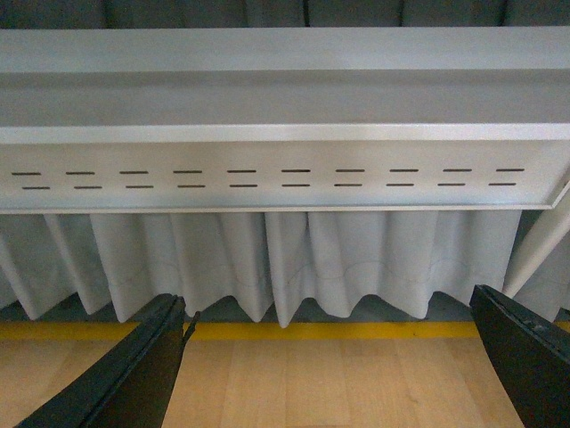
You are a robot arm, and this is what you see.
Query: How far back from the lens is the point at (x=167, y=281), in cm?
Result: 80 cm.
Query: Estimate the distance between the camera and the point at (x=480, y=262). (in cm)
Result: 70 cm.
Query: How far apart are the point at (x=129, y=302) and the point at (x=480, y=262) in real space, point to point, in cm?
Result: 74 cm.
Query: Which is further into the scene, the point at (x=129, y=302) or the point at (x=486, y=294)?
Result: The point at (x=129, y=302).
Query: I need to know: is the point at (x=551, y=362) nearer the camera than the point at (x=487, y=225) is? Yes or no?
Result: Yes.
